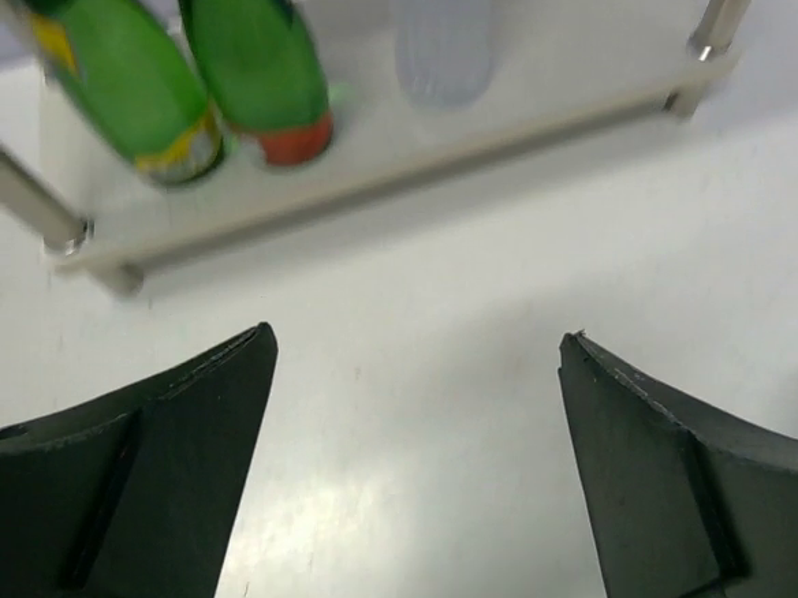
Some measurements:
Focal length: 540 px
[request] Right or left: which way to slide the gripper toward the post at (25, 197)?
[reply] Left
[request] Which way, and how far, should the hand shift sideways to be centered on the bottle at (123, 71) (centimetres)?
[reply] 15.8 centimetres to the left
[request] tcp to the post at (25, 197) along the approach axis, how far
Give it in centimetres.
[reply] 13.7 centimetres
